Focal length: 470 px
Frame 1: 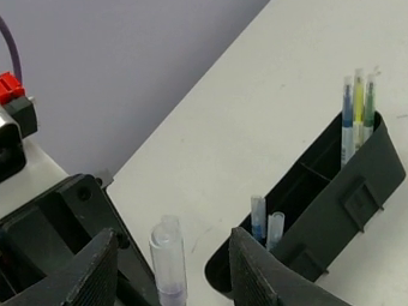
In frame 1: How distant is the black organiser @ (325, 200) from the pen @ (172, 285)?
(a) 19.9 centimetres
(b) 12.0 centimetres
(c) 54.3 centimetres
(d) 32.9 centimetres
d
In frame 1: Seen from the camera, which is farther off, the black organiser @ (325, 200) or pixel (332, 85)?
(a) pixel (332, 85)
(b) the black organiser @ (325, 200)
a
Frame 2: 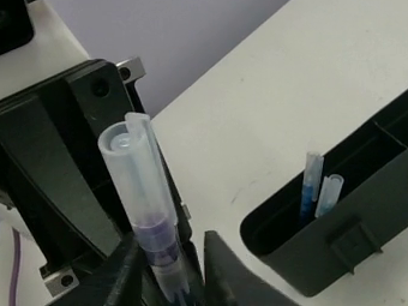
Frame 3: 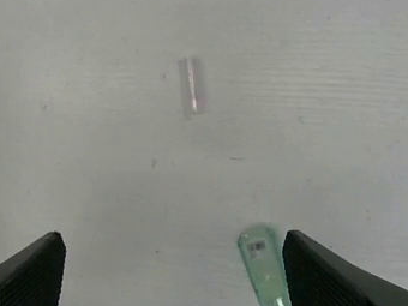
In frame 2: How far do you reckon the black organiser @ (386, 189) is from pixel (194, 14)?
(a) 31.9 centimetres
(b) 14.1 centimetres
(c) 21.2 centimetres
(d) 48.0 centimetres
d
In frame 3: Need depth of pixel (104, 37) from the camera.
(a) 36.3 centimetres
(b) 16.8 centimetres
a
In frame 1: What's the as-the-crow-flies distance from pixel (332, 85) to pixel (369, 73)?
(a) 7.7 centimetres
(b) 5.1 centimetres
b
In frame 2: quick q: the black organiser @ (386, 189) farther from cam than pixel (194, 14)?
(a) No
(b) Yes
a
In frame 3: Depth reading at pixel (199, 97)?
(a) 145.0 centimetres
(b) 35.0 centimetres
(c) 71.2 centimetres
b
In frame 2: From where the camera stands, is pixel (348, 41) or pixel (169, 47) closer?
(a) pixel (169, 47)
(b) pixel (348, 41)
b
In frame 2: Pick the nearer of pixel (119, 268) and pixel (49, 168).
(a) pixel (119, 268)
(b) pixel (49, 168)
a
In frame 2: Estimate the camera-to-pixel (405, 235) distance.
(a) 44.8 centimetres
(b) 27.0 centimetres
a
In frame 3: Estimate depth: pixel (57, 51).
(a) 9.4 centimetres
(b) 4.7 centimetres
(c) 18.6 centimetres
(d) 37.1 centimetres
d
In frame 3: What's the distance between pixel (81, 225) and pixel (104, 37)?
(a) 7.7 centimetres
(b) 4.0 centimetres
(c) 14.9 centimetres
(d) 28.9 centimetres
c
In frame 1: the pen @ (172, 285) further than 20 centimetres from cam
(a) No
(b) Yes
a
